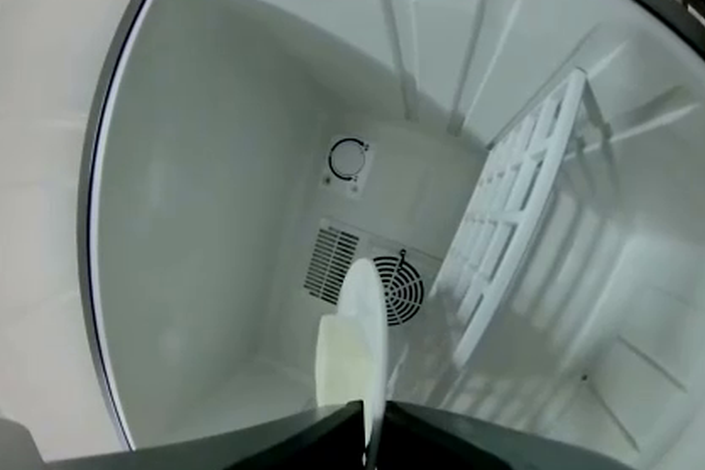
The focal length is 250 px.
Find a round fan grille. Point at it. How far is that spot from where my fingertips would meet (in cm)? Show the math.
Where the fingertips would meet: pixel (352, 392), depth: about 10.7 cm
Round fan grille: pixel (399, 286), depth: about 26.0 cm
Forward = object depth - fingertip depth = 26.0 - 10.7 = 15.3 cm
Right of the fingertips: about 4.0 cm
Down from the fingertips: about -3.8 cm
Total distance = sqrt(forward^2 + right^2 + down^2) = sqrt(15.3^2 + 4.0^2 + (-3.8)^2) = 16.3 cm
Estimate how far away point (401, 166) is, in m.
0.240
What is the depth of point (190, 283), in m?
0.176
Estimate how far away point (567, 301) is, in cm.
23.0
